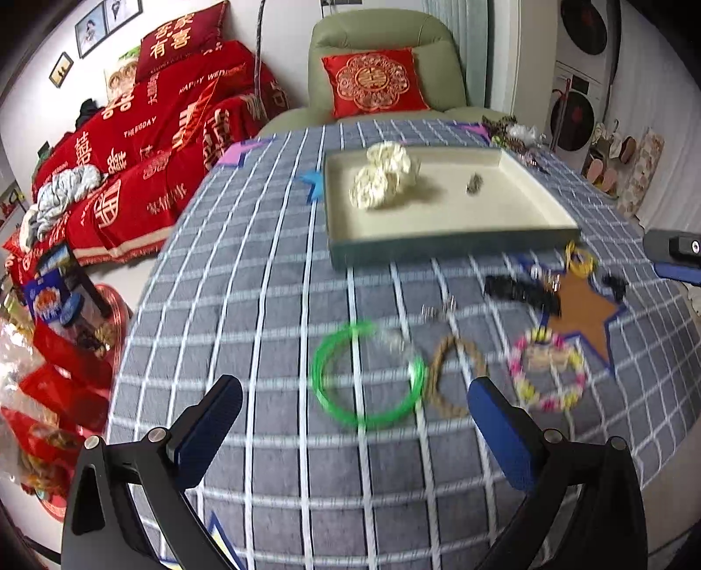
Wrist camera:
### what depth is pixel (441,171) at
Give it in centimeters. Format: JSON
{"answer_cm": 34.9}

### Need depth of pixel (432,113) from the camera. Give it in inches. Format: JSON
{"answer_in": 34.7}

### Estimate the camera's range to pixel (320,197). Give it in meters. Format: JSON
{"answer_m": 0.328}

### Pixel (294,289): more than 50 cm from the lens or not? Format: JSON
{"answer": false}

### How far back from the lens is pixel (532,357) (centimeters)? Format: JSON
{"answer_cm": 17.7}

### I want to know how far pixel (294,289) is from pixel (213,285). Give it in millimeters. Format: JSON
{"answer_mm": 91}

